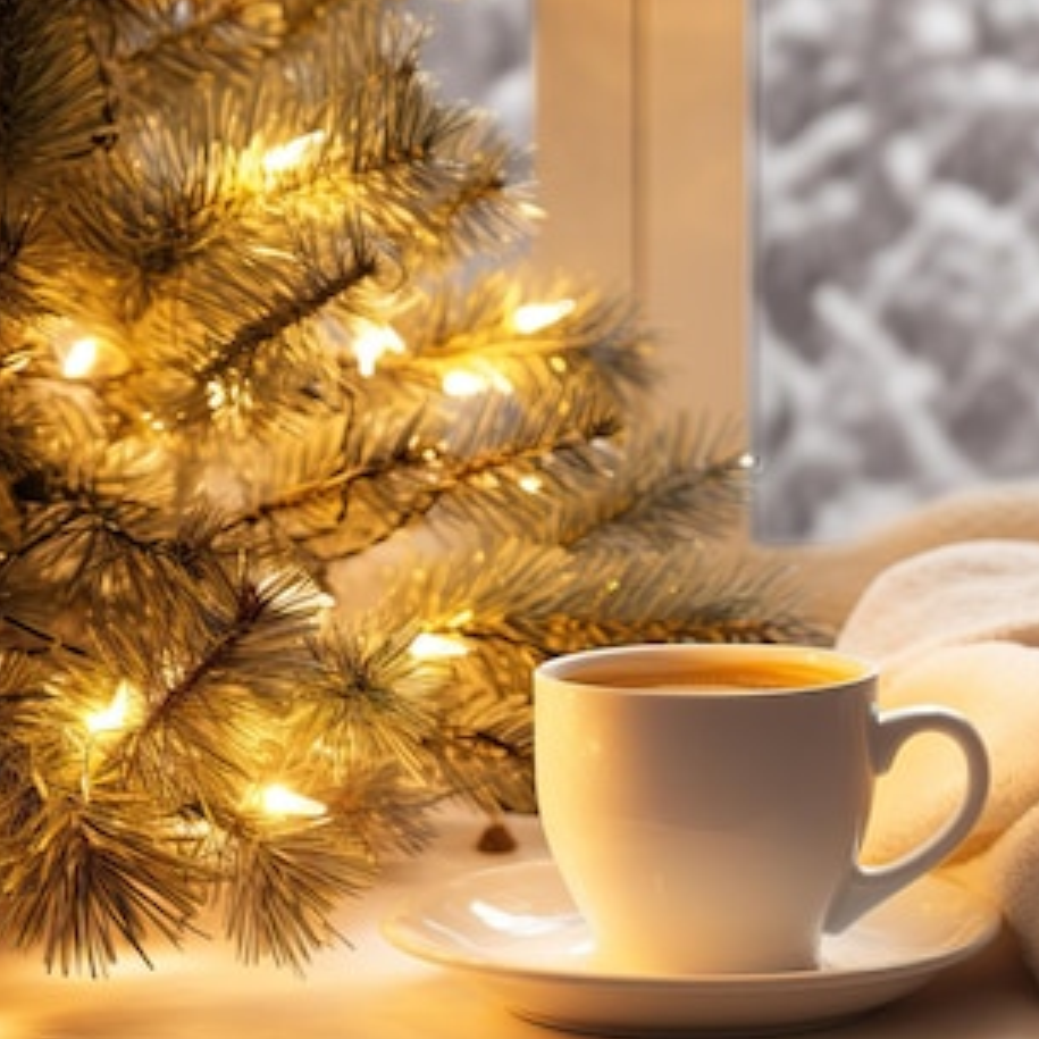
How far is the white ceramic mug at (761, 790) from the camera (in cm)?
78.3
